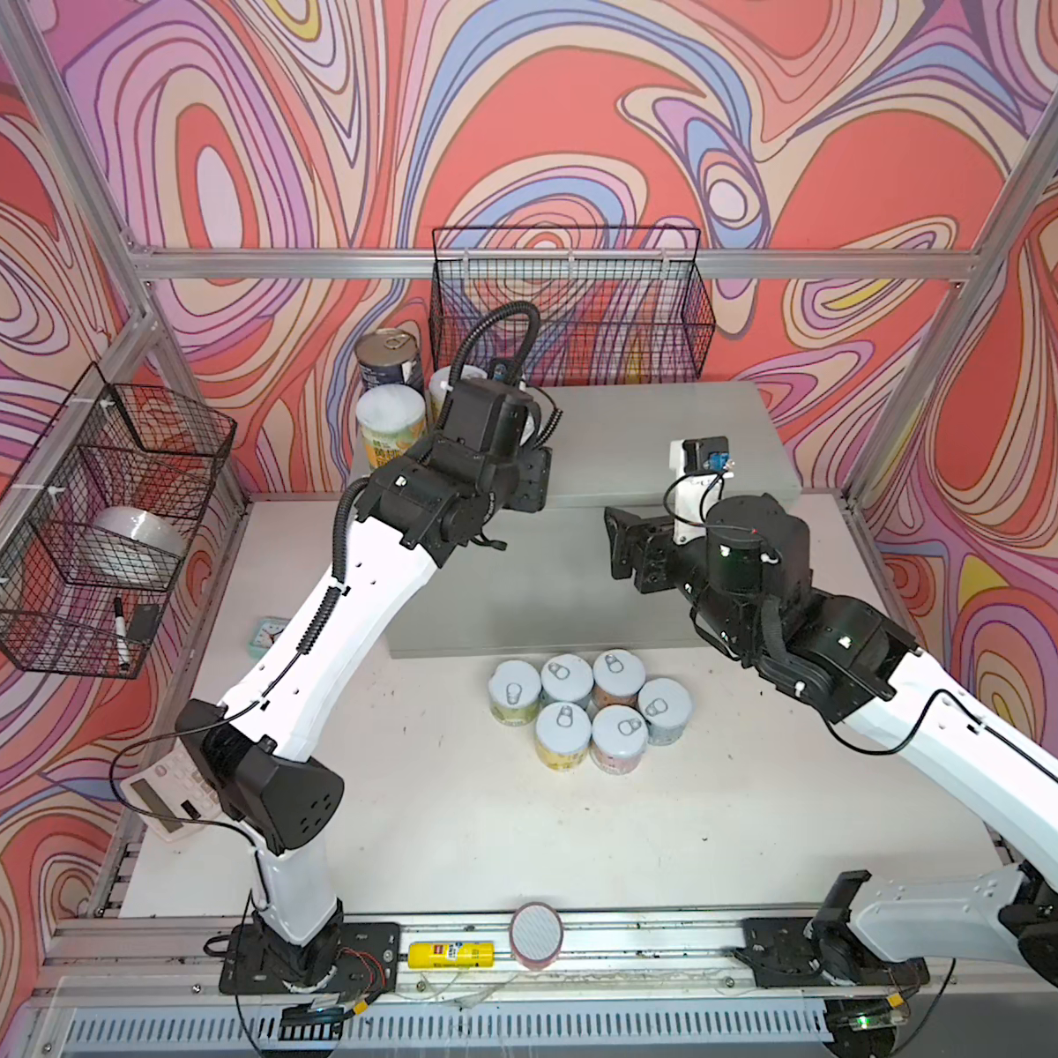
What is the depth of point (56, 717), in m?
0.79
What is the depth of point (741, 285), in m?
0.98
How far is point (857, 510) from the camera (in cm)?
129.3
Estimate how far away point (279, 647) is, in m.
0.47
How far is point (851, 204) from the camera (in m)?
0.89
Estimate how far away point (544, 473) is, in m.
0.67
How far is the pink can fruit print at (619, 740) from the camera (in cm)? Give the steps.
Opposite edges: (619, 705), (619, 775)
Physical size ≈ 9.1 cm
Size in the image = 775 - 705 = 70 px
Focal length ≈ 650 px
Distance from the camera = focal length * physical size / size in the image = 650 * 9.1 / 70 = 84.5 cm
